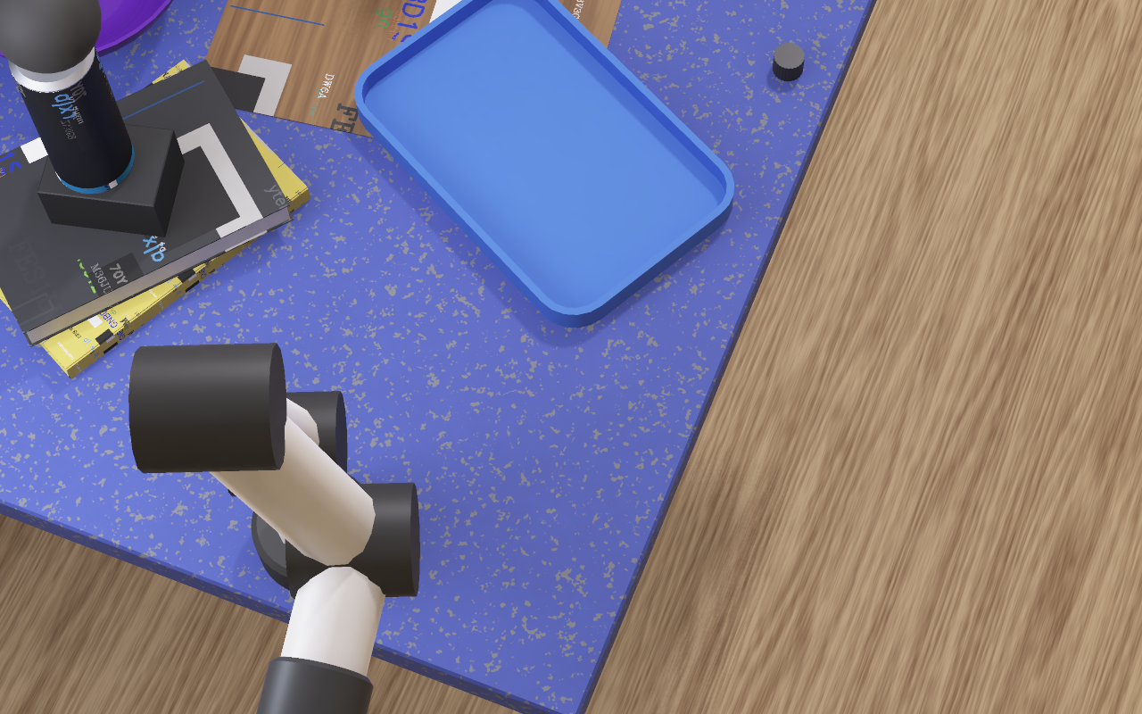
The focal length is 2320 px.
### What's the distance from my viewpoint to the can at (78, 124), in feet?
5 feet

### Work out how far the tray at (545, 153) is from the camera's viewpoint. Report lengths in feet.
5 feet

### How far apart are the can at (78, 124) and the tray at (545, 153) in real space, point to point, in feet?
1 foot

### Who's farther from the camera here, the book at (128, 265) or the spot at pixel (313, 493)?
the book at (128, 265)

### I need to know if the cap at (788, 62) is closer than 7.2 feet to the camera. Yes or no?
yes

### How far do you reckon the book at (128, 265) is from the spot at pixel (588, 247), in feet?
1 foot

### Distance from camera to the spot at pixel (876, 206) minus distance to the spot at pixel (276, 207): what is it, in feet?
3 feet

### How far does the spot at pixel (313, 493) sit from the cap at (788, 62), in feet?
2 feet

